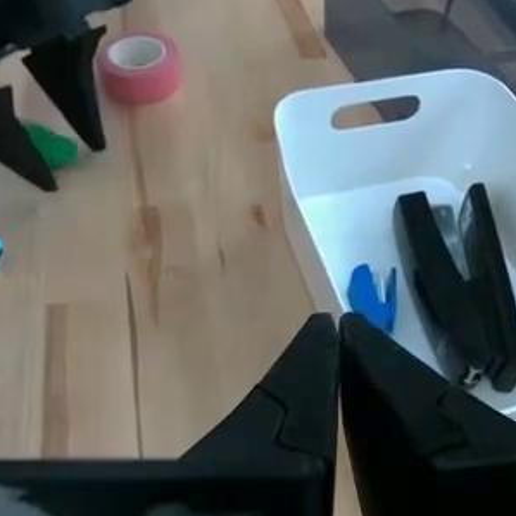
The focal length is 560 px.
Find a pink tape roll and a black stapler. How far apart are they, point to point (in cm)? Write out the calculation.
Pink tape roll: pixel (138, 59), depth ≈ 43.4 cm
Black stapler: pixel (461, 289), depth ≈ 28.9 cm
Difference in the image plane ≈ 26.7 cm
Depth difference = 43.4 − 28.9 = 14.5 cm
Total distance = √(difference in the image plane² + depth difference²) = √(26.7² + 14.5²) = 30.4 cm
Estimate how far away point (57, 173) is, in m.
0.371
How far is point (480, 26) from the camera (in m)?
0.499
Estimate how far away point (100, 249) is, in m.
0.335
